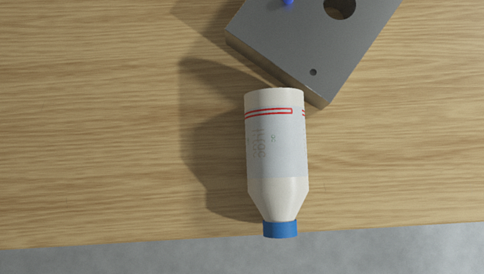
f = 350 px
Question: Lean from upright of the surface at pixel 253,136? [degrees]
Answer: 40

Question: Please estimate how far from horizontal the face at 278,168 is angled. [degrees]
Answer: 4

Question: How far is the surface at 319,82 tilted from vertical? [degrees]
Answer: 90

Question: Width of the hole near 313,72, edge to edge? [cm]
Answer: 0.6

